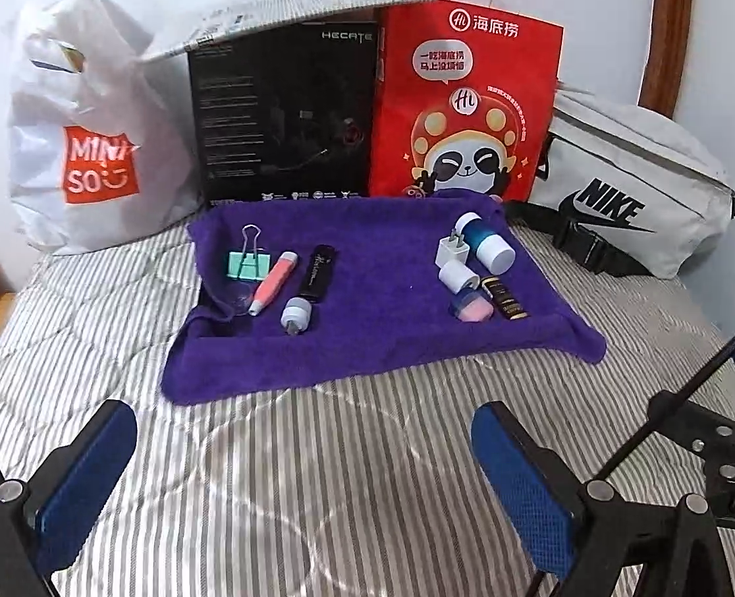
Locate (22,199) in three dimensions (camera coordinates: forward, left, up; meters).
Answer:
(0.337, 0.402, 0.118)

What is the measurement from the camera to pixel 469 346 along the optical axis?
334 millimetres

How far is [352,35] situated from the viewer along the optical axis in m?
0.368

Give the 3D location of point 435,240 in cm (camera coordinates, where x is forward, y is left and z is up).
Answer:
(47.0, -8.1, 6.8)

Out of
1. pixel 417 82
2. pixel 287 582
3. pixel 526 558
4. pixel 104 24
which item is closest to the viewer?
pixel 287 582

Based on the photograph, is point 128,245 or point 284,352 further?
point 128,245

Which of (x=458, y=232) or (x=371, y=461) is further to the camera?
(x=458, y=232)

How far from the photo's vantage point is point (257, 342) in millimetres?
291

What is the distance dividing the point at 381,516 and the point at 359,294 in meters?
0.209

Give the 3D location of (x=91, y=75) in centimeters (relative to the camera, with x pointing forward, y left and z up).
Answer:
(25.0, 23.3, 19.7)

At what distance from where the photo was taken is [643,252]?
18.35 inches

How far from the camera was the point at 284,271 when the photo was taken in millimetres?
384

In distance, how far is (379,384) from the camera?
0.319 metres

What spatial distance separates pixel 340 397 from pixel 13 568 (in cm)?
27.5

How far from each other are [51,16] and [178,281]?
0.309 meters

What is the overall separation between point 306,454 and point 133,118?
0.336 metres

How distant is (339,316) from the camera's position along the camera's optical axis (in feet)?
1.191

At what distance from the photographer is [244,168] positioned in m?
0.447

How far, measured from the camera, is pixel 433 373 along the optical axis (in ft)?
1.085

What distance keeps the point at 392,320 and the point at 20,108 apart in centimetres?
43.1

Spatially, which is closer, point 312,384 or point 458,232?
point 312,384

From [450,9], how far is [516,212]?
27.3 cm

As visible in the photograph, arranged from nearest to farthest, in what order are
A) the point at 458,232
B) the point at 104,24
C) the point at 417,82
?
the point at 104,24, the point at 417,82, the point at 458,232
